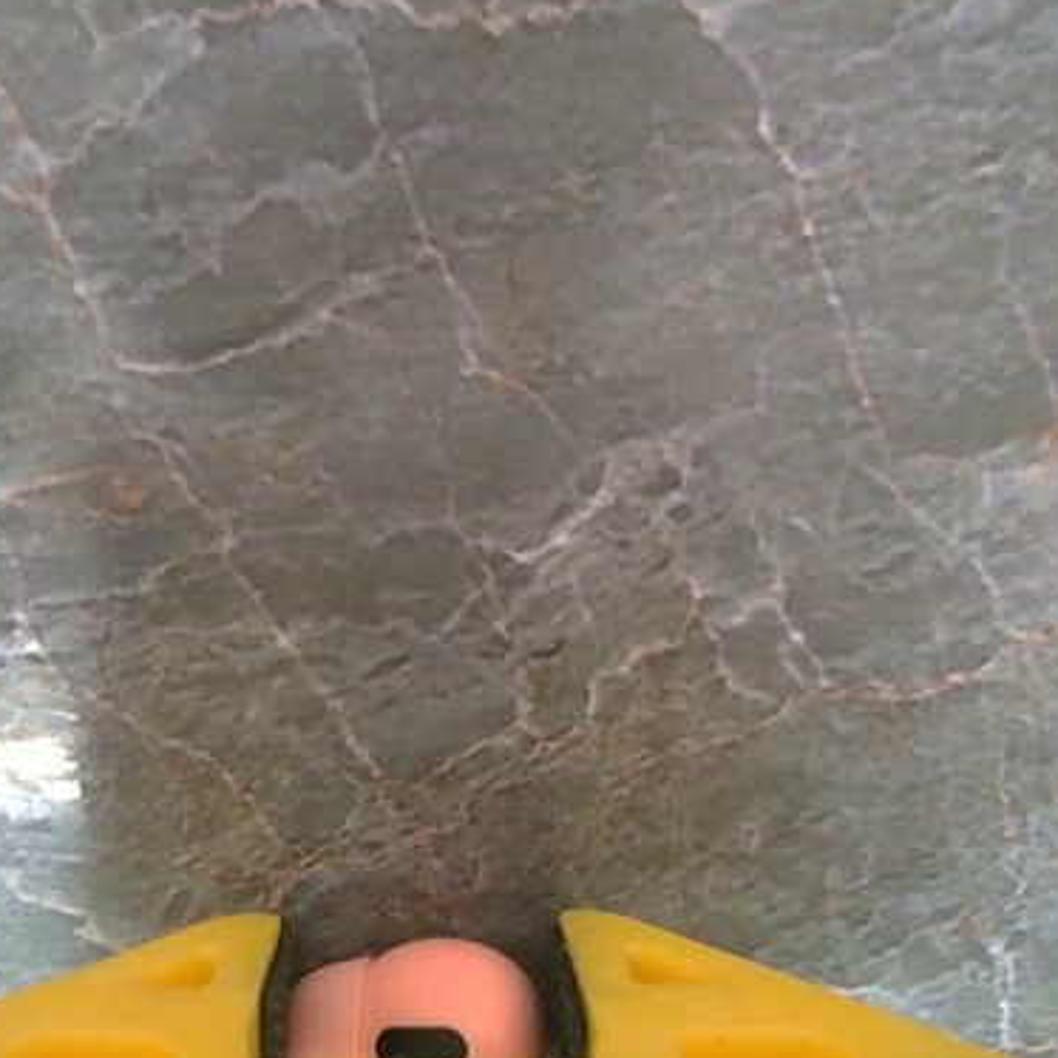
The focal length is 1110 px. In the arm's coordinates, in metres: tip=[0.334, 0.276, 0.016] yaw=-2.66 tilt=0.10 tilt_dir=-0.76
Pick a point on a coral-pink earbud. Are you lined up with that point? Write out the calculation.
Coral-pink earbud: at (418, 1048)
Going straight down, the gripper lands at: (429, 960)
Error right in the picture ≈ 0.000 m
Error up in the picture ≈ -0.001 m
Picture right, in the arm's axes = (cos(yaw), sin(yaw)) = (cos(-2.66), sin(-2.66)) = (-0.886, -0.463)
Picture up, in the arm's axes = (-sin(yaw), cos(yaw)) = (0.463, -0.886)
Move = error right × picture right + error up × picture up = 0.000 × (-0.886, -0.463) + (-0.001) × (0.463, -0.886) = (0.000, 0.001) m
New position = tip + move = (0.334, 0.276) + (0.000, 0.001) = (0.334, 0.277) m
Distance to move = √(0.000² + 0.001²) = 0.001 m
Lined up (within 0.02 m)? 0.001 < 0.02, so yes
